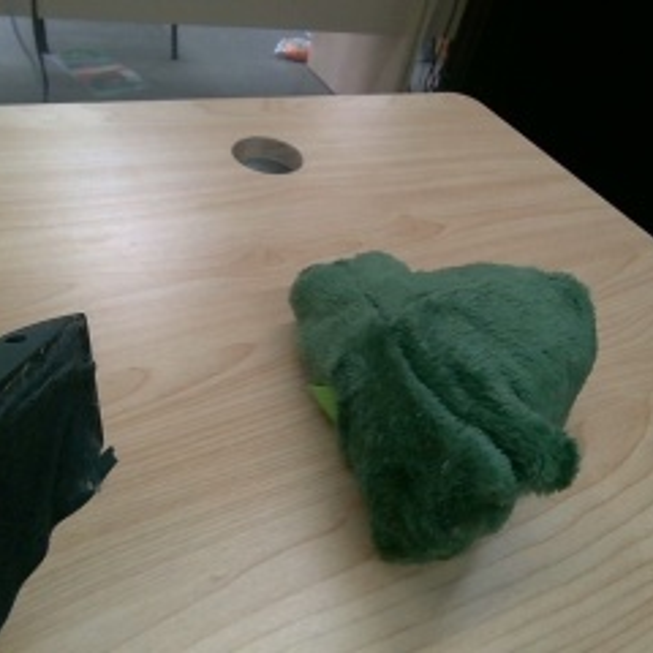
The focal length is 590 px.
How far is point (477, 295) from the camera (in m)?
0.221
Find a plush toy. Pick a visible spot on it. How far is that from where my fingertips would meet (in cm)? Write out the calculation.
Where the fingertips would meet: at (379, 365), depth ≈ 11.4 cm
Plush toy: at (447, 390), depth ≈ 19.0 cm
Forward = object depth - fingertip depth = 19.0 - 11.4 = 7.6 cm
Right of the fingertips ≈ 2.8 cm
Down from the fingertips ≈ 1.3 cm
Straight-line distance = √(forward² + right² + down²) = √(7.6² + 2.8² + 1.3²) = 8.2 cm
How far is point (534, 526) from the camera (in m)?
0.242
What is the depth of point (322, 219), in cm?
36.8
